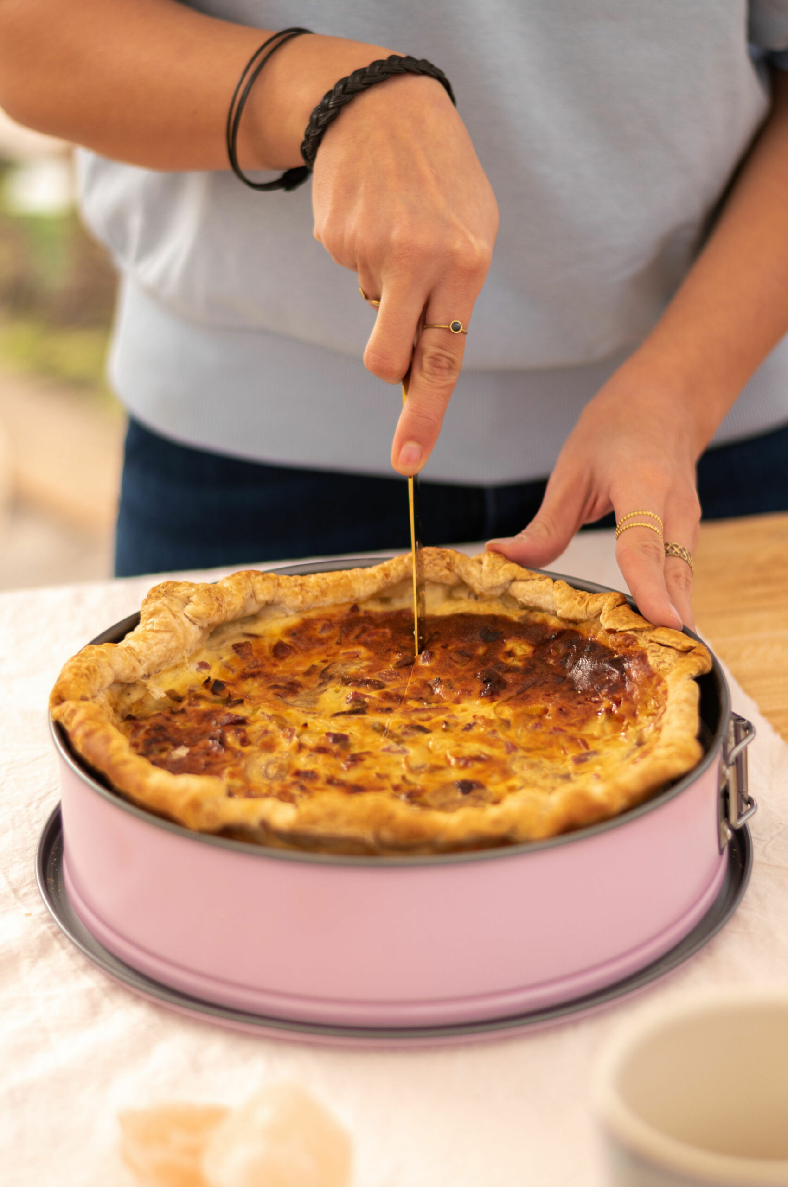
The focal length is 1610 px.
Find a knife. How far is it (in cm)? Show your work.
Location: (414, 546)
Opposite edges: (407, 373), (417, 658)
Size in pixels = √((417 − 407)² + (658 − 373)²) = 285 px
Real size ≈ 11.8 cm
Distance = focal length × real size ÷ size in pixels = 1610 × 11.8 ÷ 285 = 66.7 cm
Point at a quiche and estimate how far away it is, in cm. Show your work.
Location: (383, 715)
Opposite edges: (51, 710), (697, 705)
Size in pixels = √((697 − 51)² + (710 − 705)²) = 646 px
Real size ≈ 24.2 cm
Distance = focal length × real size ÷ size in pixels = 1610 × 24.2 ÷ 646 = 60.3 cm
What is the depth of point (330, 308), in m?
0.775
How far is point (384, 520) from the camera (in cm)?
85.8
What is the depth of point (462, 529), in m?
0.859
